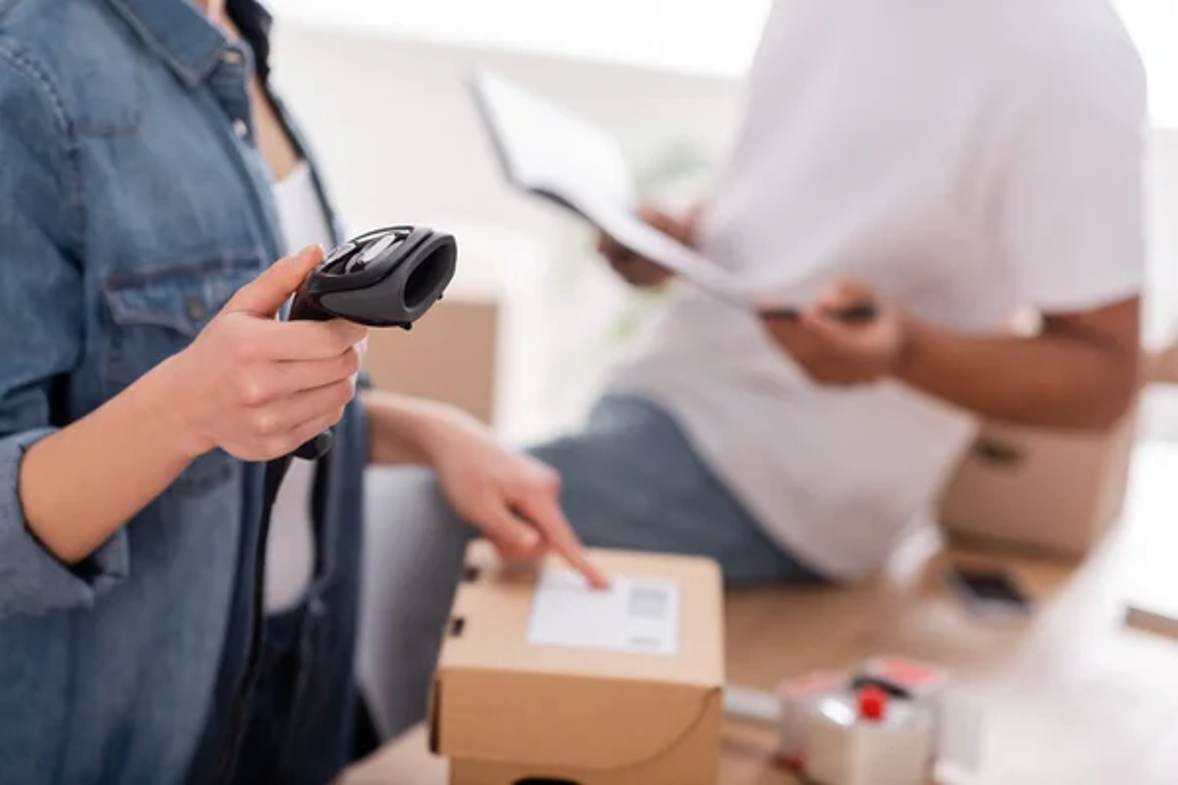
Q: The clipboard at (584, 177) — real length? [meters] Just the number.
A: 0.30
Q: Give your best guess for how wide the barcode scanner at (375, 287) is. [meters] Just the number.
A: 0.06
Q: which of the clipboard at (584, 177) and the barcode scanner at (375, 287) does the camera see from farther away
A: clipboard
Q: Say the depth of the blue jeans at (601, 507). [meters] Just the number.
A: 1.88
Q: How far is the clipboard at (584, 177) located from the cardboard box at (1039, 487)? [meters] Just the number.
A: 0.65
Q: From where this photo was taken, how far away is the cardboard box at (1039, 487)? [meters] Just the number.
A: 2.17
